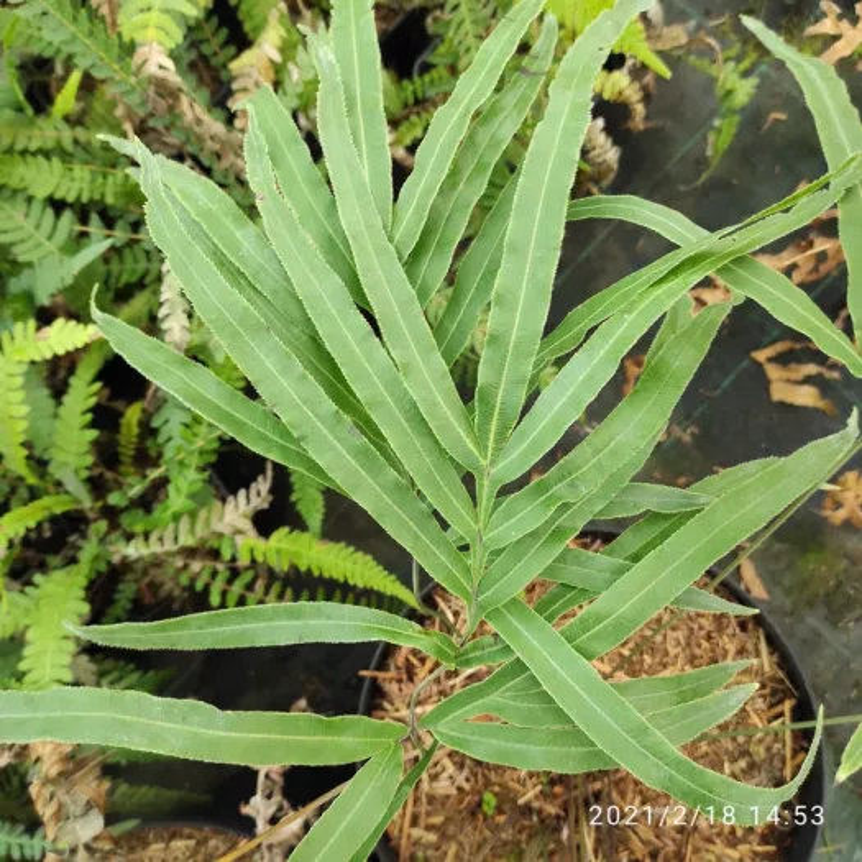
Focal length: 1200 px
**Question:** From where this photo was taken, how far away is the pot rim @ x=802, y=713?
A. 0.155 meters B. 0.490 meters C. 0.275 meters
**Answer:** B

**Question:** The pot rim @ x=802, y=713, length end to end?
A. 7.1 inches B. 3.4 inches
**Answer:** A

